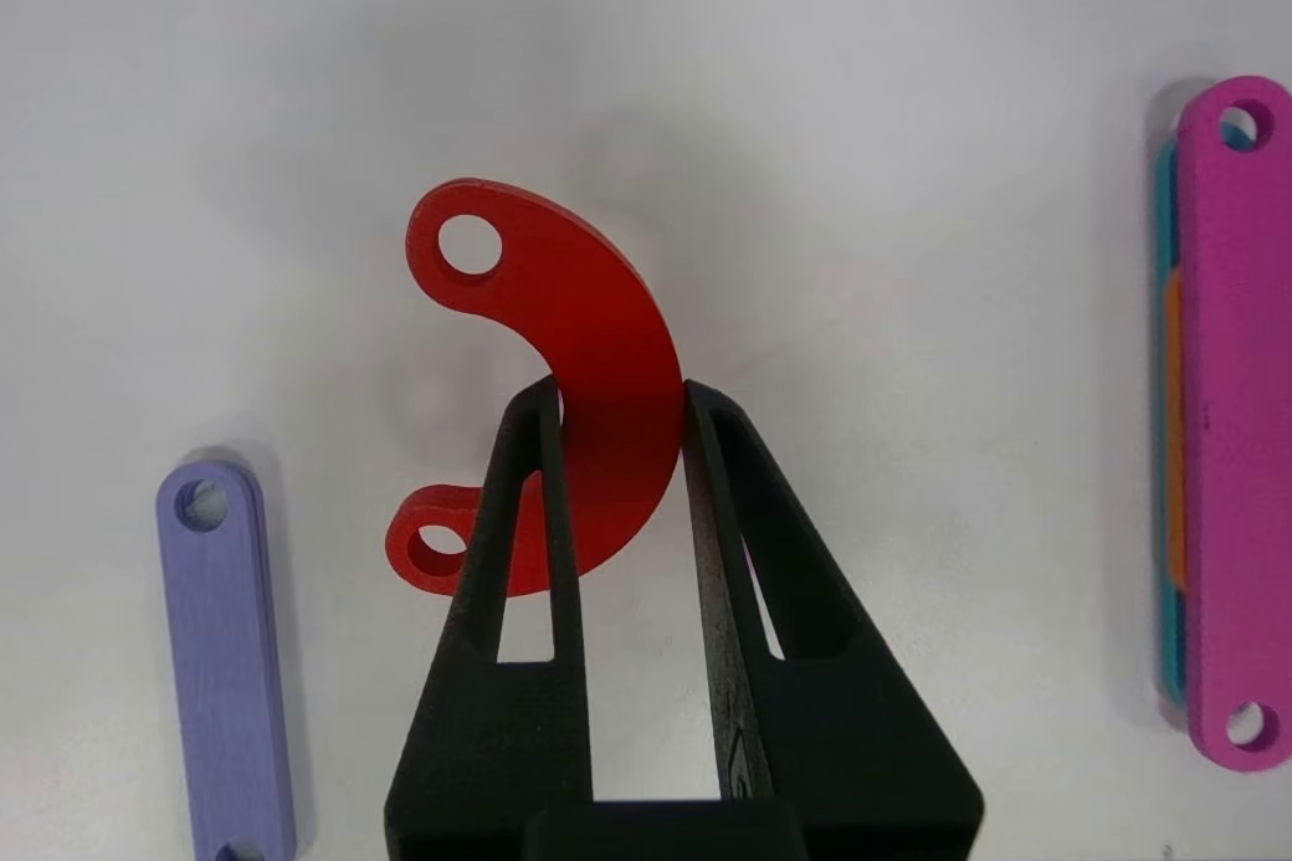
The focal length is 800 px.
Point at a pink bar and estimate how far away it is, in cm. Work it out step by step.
Pixel: (1239, 424)
Endpoints: (1237, 77), (1249, 770)
Apparent span = sqrt((1249 - 1237)^2 + (770 - 77)^2) = 693 px
Physical span: about 13.0 cm
Distance = focal length * physical span / apparent span = 800 * 13.0 / 693 = 15.0 cm
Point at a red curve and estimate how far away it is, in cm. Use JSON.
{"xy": [574, 372], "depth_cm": 12.3}
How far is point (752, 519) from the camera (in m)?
0.104
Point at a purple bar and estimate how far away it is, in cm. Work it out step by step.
Pixel: (224, 665)
Endpoints: (204, 458), (243, 847)
Apparent span = sqrt((243 - 204)^2 + (847 - 458)^2) = 391 px
Physical span: about 7.8 cm
Distance = focal length * physical span / apparent span = 800 * 7.8 / 391 = 16.0 cm
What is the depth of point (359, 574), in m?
0.163
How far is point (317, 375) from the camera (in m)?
0.161
